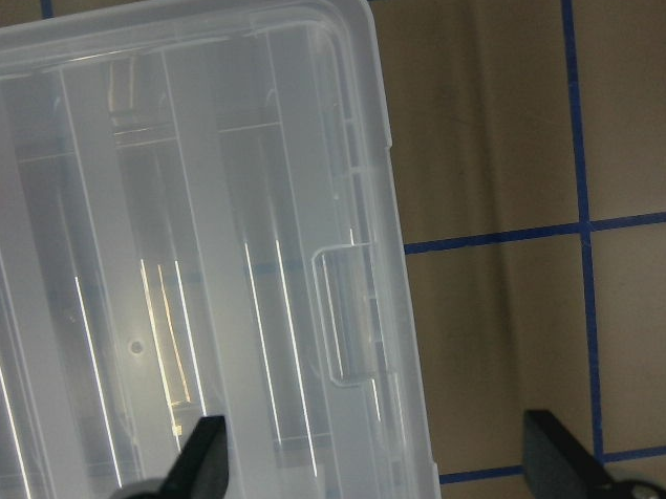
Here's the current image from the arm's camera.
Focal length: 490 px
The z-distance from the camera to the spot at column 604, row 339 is 0.479 m.
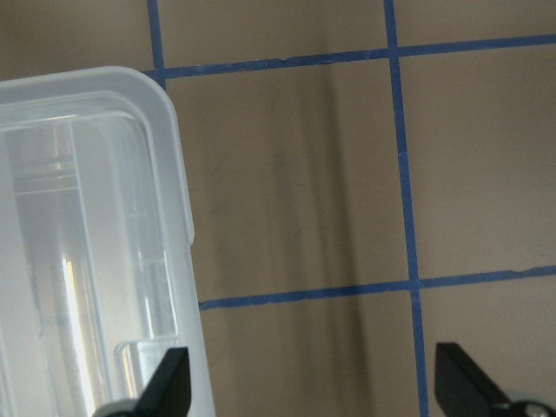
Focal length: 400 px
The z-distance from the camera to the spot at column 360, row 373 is 0.421 m.
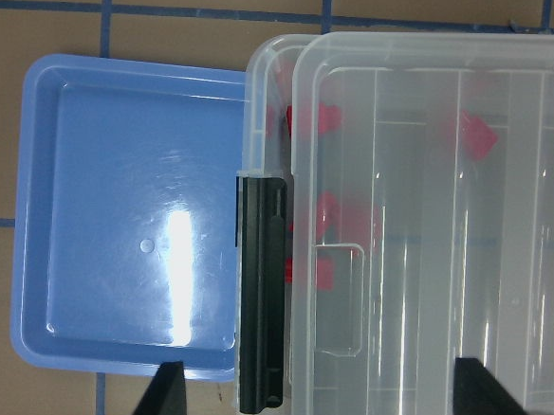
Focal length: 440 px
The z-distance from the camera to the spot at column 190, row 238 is 0.493 m.
